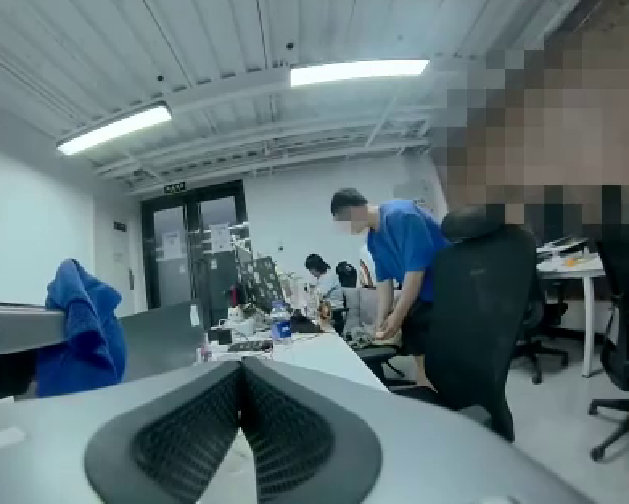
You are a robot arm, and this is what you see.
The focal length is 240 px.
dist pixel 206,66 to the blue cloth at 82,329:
2.34m
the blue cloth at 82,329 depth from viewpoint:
0.11m
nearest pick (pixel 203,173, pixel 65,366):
pixel 65,366
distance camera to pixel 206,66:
1.63m
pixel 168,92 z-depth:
1.73m
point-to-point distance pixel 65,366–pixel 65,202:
3.07m
